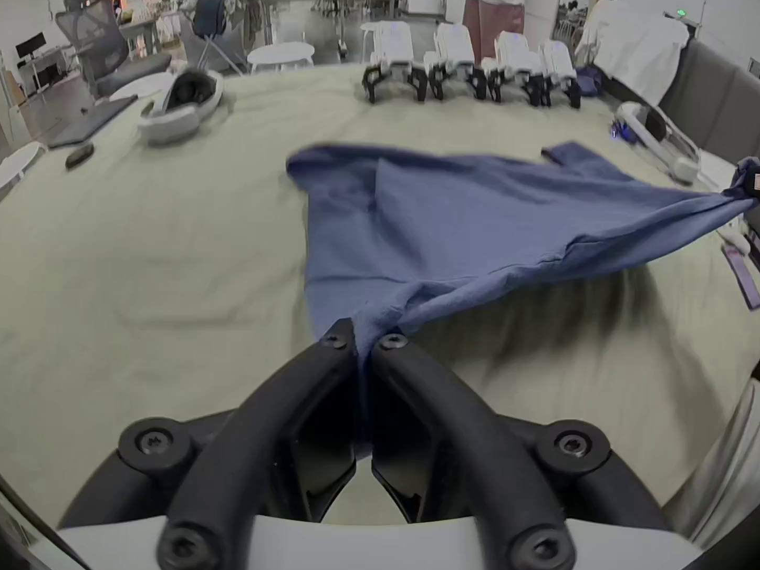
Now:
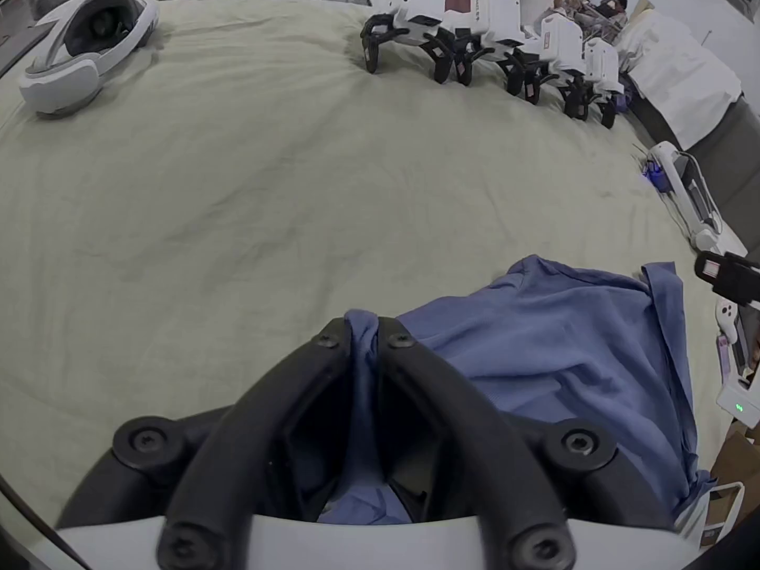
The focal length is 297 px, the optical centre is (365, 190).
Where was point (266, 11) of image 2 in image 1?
[298, 78]
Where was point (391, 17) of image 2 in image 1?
[378, 67]
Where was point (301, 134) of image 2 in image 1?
[329, 137]
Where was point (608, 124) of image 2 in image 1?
[576, 106]
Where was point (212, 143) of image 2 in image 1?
[279, 146]
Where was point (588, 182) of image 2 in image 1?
[541, 142]
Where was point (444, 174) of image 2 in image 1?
[417, 146]
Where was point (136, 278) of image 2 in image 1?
[242, 201]
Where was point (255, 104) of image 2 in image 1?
[301, 127]
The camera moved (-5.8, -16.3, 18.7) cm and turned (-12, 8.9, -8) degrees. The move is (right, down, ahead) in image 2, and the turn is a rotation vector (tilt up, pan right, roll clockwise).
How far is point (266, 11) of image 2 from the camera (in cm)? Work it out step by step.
Same point in image 1: (298, 78)
Lens distortion: too large to triangulate
Estimated depth ≈ 50.6 cm
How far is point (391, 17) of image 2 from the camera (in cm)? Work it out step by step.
Same point in image 1: (378, 67)
Lens distortion: too large to triangulate
Estimated depth ≈ 41.5 cm
